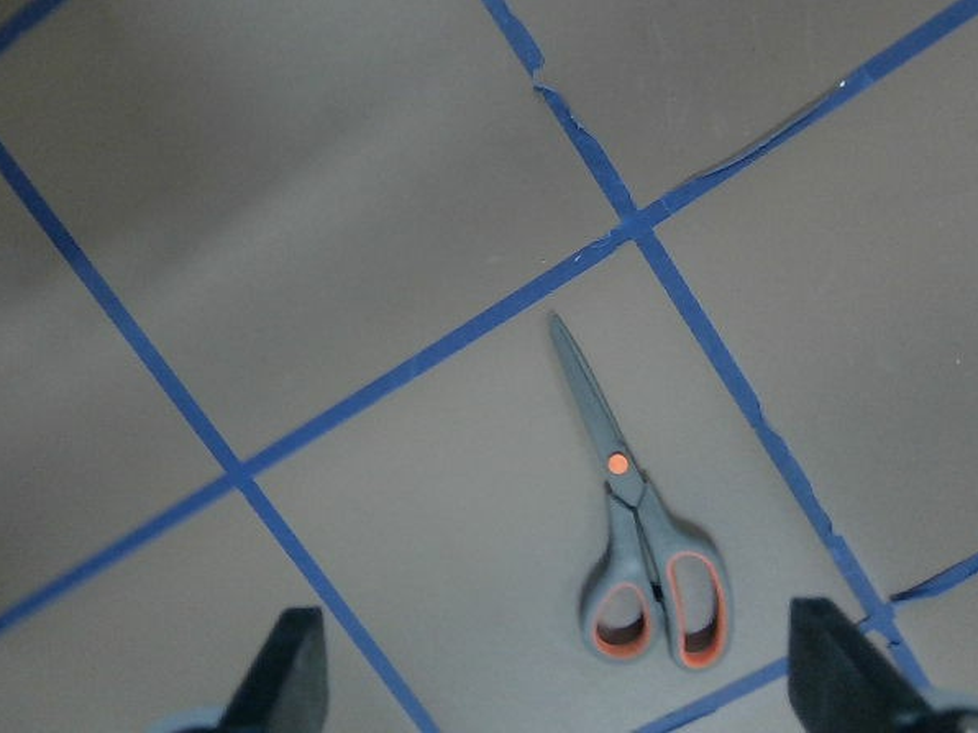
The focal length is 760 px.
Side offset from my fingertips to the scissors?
With respect to the gripper tips, the lateral displacement of the scissors is 6.8 cm right.

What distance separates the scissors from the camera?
The depth of the scissors is 38.1 cm.

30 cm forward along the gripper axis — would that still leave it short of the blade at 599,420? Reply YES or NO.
NO

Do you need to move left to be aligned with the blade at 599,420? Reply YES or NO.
NO

